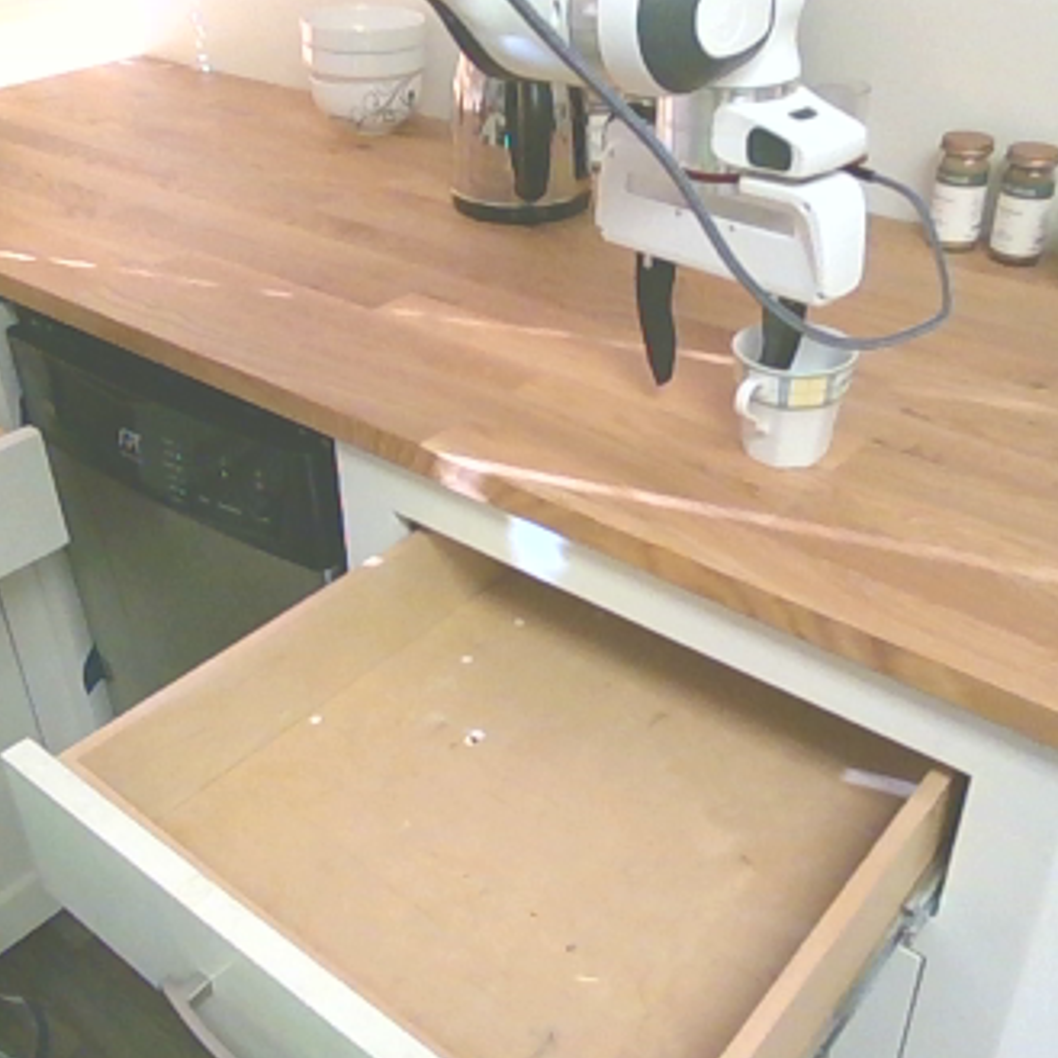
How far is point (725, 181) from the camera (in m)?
0.773
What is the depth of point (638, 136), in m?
0.831
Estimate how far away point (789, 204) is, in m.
0.750
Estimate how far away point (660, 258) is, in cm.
85.6
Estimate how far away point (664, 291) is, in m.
0.864
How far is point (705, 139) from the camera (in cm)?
75.1
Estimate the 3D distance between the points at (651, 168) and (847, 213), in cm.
14.4
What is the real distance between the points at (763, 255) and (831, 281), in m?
0.051
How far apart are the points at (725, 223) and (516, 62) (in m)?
0.169
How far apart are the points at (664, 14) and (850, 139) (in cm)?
15.7
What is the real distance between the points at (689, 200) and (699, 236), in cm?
2.4
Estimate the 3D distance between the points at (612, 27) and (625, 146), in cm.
18.3
